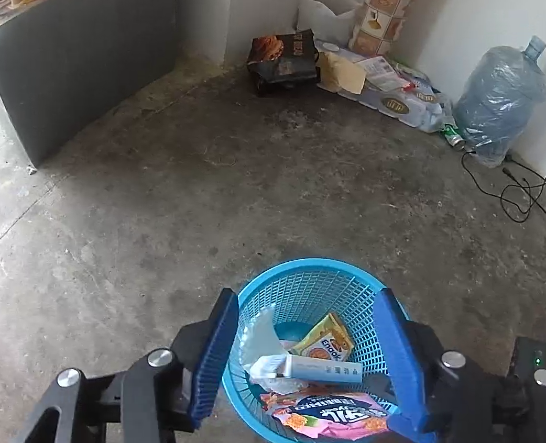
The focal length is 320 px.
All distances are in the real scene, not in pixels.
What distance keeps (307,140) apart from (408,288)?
46.2 centimetres

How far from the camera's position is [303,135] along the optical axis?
2.807 feet

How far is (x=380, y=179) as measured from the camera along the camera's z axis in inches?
32.15

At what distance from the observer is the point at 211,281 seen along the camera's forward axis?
0.603m

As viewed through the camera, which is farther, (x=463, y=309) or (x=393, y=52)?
(x=393, y=52)

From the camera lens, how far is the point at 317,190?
2.496 ft

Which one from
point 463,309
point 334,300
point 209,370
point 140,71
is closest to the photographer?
point 209,370

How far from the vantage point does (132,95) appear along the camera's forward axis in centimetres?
85.1

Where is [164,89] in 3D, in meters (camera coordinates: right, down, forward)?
(-0.334, -0.395, 0.883)

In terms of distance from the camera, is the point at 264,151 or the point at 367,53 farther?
the point at 367,53

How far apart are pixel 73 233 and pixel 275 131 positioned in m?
0.569

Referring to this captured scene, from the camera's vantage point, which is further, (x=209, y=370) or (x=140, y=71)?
(x=140, y=71)

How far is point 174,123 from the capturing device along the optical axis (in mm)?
811

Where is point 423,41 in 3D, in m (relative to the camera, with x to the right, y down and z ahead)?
(0.566, -0.704, 1.009)

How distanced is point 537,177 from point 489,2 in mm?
740

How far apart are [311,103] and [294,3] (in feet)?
1.435

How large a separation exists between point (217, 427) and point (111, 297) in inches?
11.98

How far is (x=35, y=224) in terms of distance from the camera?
1.949 feet

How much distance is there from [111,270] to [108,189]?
20.4cm

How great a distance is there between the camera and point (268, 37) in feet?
2.922

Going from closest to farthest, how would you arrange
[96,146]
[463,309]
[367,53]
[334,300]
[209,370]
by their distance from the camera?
[209,370]
[334,300]
[463,309]
[96,146]
[367,53]

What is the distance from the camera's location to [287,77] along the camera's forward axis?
846 millimetres

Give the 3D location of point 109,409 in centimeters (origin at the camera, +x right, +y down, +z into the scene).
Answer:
(-4.4, 4.9, 6.6)
